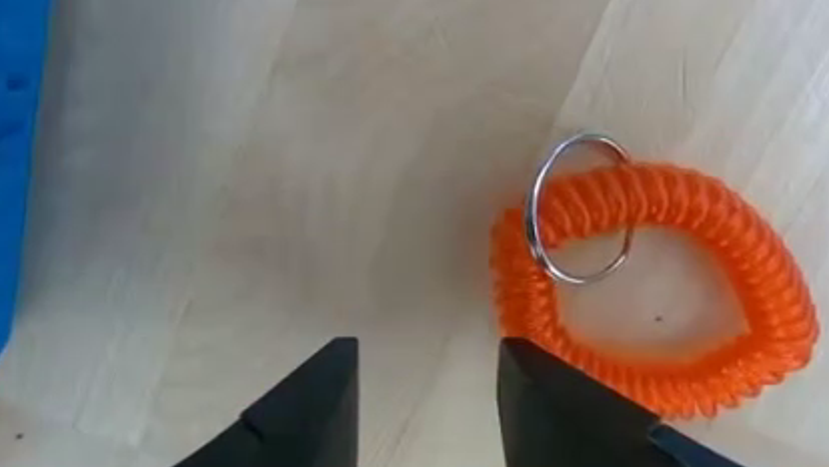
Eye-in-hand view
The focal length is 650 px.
remaining end effector advance to the orange coil seen at (633, 195) in mm?
That'd be 7 millimetres.
What left-right shift would put the TCP in line with the orange coil seen at (633, 195) in mm?
My estimate is 34 millimetres to the right.
In this wrist-cam shot, should you move up or down to point straight at the orange coil seen at (633, 195)?
Up in the wrist-cam view.
